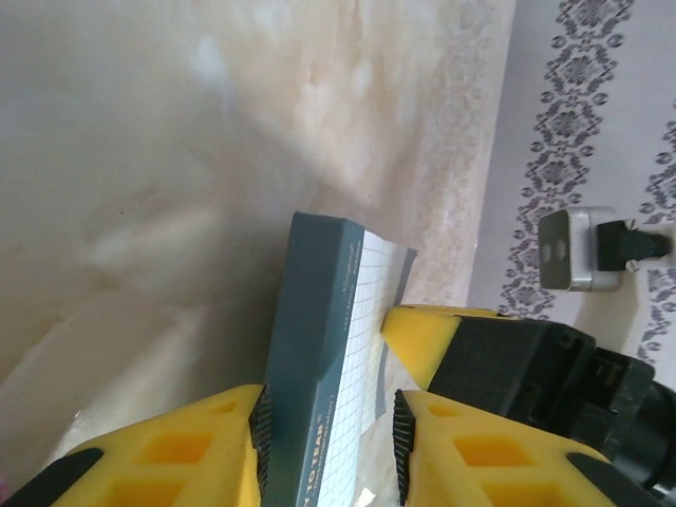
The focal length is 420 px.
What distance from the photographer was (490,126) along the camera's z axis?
436mm

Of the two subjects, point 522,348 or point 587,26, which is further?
point 587,26

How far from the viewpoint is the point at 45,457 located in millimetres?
79

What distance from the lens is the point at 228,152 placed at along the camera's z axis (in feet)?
0.345

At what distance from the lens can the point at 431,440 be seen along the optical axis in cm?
6.8

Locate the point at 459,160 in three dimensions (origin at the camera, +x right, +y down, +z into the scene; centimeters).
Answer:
(10.6, -8.0, 34.0)

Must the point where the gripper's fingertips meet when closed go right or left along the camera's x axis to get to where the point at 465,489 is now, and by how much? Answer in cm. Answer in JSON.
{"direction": "right", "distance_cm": 1.7}

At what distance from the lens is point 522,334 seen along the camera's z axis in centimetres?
16.9

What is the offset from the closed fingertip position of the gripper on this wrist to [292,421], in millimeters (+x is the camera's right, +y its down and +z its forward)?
(-10, 4, 3)

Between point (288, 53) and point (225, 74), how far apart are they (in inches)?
1.07

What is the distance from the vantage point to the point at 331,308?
9.6cm

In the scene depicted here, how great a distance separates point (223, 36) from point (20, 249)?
6.3cm

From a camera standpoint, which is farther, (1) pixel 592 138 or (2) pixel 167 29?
(1) pixel 592 138

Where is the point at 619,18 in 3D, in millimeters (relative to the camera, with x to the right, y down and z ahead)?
(310, -256, 442)

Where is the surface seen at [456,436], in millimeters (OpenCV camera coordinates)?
(21, 30, 70)

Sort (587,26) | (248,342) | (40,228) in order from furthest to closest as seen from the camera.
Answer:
(587,26), (248,342), (40,228)

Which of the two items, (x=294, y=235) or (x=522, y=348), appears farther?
(x=522, y=348)

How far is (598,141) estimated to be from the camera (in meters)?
0.487

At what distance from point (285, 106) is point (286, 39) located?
18 mm

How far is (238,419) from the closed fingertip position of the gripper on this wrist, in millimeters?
27

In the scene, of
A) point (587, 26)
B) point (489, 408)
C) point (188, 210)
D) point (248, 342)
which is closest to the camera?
point (188, 210)

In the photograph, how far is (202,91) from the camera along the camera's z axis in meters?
0.093

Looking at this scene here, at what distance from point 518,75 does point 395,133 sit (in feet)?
1.287

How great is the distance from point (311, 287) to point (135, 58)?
0.058 meters

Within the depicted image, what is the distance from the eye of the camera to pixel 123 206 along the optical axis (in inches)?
3.24

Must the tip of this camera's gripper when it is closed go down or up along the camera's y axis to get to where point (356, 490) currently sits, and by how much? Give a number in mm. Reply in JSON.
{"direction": "down", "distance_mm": 123}

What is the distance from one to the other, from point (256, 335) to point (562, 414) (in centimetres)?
13.0
